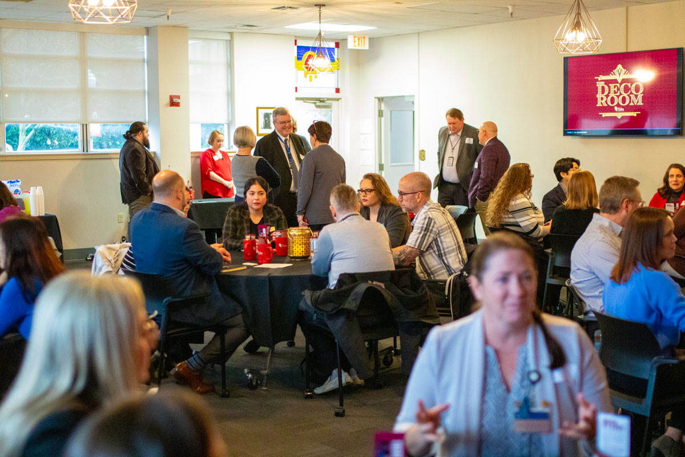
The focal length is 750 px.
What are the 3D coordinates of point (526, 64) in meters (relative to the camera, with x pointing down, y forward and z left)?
(-2.15, 9.80, -2.41)

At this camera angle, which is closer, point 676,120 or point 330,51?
point 676,120

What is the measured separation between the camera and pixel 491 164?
7922 millimetres

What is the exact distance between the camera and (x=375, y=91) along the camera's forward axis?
12.1 m

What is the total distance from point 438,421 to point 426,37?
9.94m

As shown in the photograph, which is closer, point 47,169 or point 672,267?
point 672,267

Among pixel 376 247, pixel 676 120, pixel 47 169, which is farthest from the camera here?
pixel 47 169

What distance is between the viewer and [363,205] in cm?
545

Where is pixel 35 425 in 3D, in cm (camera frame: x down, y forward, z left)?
(39, 147, 60)

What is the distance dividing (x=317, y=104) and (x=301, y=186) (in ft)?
19.7

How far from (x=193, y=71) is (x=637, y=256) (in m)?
8.76

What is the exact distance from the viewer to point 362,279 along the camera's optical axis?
13.8 ft

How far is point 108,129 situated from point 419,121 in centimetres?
454

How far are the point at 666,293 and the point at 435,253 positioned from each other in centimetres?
189

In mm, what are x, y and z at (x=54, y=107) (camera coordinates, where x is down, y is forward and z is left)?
(-1585, 9789, 3764)

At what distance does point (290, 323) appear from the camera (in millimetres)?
4770

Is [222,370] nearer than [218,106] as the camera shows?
Yes

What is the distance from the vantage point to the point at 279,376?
507 cm

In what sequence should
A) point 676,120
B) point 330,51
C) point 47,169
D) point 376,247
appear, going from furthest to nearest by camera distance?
point 330,51, point 47,169, point 676,120, point 376,247

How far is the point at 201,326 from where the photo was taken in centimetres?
454

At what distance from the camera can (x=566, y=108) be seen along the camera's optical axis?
9.31 meters

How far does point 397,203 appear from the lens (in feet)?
17.8

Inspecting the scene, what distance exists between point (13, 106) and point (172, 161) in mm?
2093
